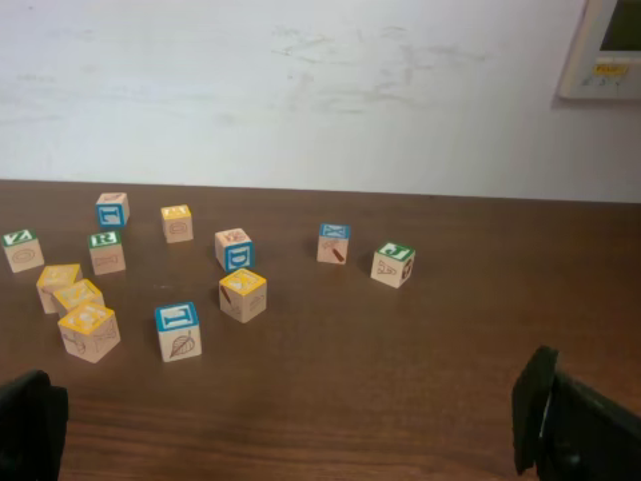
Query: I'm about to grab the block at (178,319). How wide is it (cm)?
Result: 2.8
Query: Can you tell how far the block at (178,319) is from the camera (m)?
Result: 0.328
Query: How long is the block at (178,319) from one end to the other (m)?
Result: 0.041
